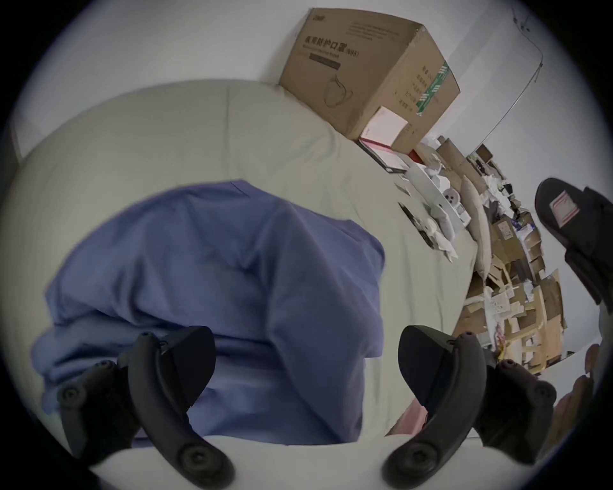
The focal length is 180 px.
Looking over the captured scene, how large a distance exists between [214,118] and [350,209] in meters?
0.373

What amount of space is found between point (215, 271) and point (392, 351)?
24.4cm

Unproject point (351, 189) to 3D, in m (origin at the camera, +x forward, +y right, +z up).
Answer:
(0.354, 0.093, 0.116)

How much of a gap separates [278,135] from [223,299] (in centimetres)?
36.5

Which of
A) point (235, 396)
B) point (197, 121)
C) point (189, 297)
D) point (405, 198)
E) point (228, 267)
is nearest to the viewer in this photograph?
point (235, 396)

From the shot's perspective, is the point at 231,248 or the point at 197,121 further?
the point at 197,121

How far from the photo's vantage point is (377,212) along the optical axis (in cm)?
34.7

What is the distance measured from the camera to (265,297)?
177 millimetres

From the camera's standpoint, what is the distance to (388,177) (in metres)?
0.476

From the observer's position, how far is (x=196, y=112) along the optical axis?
1.026 ft

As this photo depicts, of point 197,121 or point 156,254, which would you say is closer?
point 156,254

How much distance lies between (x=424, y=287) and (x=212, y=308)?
0.345 meters

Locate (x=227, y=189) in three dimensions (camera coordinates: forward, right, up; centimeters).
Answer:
(21.6, -10.3, 7.4)

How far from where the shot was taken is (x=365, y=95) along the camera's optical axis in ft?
1.363

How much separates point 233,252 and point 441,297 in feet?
1.279

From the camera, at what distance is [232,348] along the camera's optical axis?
0.143m

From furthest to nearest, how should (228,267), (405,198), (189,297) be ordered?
(405,198)
(228,267)
(189,297)

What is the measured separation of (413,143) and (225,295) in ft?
3.327

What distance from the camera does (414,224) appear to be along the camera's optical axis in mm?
396

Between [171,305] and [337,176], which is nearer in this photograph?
[171,305]

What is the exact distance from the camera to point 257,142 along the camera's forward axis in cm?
31.8

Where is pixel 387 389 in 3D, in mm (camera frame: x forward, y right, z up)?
(172, 104, -186)

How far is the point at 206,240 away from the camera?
0.585ft
